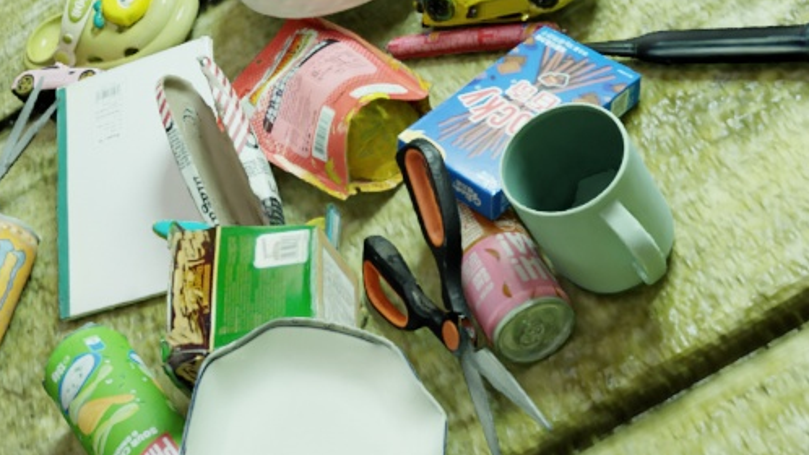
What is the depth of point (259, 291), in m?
0.945
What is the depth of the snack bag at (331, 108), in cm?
114.4
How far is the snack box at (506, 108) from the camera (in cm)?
100.6
